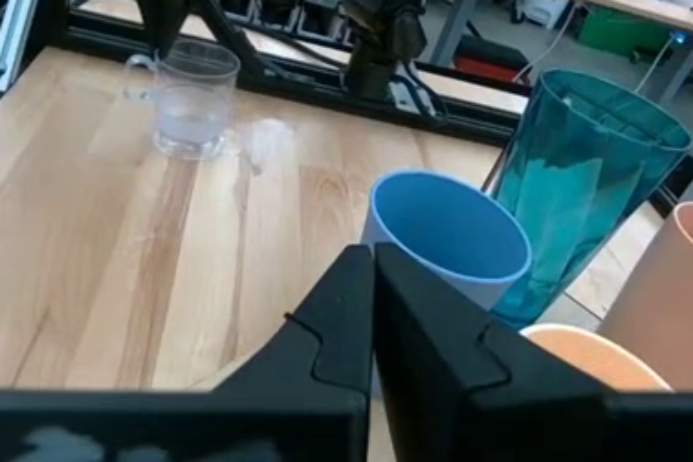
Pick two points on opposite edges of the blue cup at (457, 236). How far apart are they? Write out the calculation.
Physical size ≈ 8.1 cm
Edges: (373, 191), (524, 272)
Size in the image = √((524 - 373)² + (272 - 191)²) = 171 px
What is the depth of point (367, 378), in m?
0.060
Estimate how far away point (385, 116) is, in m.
0.696
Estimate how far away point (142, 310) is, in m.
0.380
